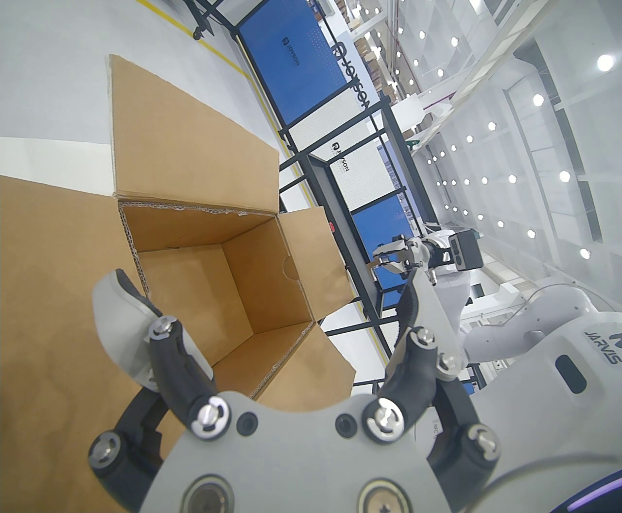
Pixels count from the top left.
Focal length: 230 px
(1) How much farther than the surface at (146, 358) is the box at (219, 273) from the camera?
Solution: About 40.3 cm
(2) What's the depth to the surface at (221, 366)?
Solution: About 37.8 cm
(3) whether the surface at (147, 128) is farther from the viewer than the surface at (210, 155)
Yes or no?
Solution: No
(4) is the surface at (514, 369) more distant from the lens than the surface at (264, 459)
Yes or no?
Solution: Yes
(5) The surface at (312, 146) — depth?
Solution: About 90.0 cm
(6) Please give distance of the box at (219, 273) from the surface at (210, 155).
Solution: About 26.4 cm
